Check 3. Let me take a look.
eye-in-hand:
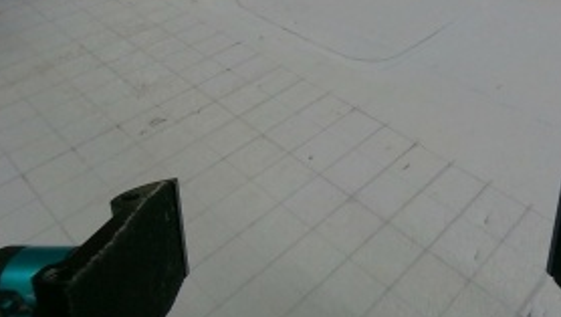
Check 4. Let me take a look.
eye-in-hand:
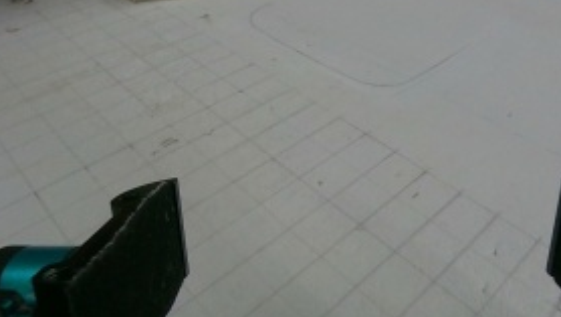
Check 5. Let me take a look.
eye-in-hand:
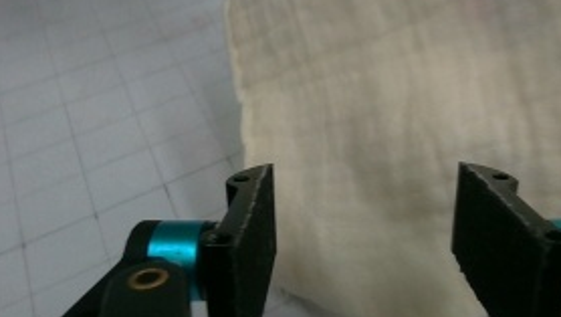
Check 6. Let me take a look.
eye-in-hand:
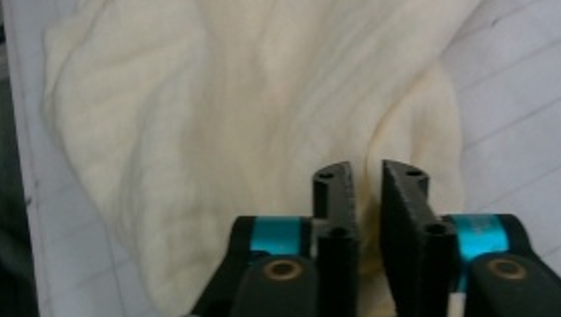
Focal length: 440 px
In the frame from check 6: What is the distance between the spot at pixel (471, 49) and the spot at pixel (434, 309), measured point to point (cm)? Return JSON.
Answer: {"value_cm": 11.0}
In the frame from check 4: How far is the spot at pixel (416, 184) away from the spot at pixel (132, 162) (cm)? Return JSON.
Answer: {"value_cm": 13.8}
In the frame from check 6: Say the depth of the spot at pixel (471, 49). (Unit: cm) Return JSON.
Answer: {"value_cm": 15.1}
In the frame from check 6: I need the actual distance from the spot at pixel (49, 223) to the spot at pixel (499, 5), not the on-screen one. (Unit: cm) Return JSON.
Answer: {"value_cm": 18.1}
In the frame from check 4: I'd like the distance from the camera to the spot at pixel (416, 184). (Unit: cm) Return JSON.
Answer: {"value_cm": 20.1}
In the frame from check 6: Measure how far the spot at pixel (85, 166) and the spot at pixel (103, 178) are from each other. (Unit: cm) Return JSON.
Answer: {"value_cm": 1.0}
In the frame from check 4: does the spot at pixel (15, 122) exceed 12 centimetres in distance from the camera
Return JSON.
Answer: {"value": true}
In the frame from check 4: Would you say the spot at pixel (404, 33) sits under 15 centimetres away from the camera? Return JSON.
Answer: {"value": false}
